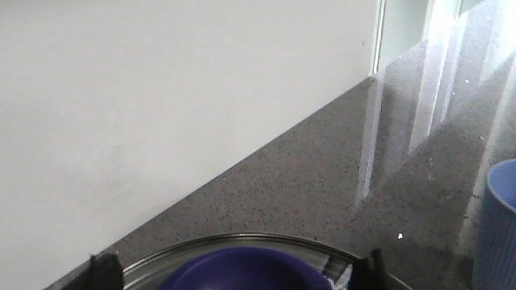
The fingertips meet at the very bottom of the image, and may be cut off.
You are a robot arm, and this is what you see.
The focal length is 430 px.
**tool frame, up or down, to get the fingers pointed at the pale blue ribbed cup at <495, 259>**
down

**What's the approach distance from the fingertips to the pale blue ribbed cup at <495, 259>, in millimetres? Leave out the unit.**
177

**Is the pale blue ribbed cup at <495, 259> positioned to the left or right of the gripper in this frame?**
right

